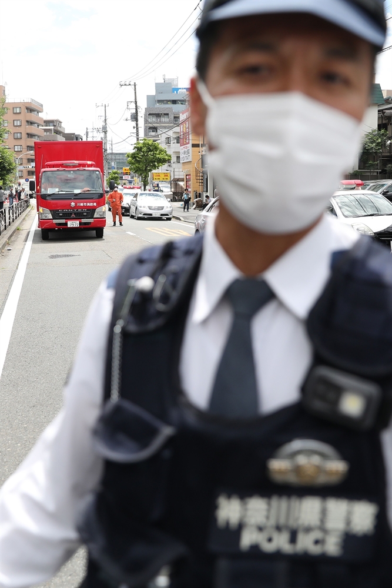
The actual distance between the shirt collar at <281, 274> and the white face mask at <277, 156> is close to 0.130 m.
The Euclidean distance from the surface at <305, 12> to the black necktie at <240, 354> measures 0.373 m.
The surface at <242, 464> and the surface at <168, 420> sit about 0.092 m from each other.
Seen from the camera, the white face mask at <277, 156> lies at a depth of 1.030 m.
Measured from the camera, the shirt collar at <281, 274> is 1.026 m away.
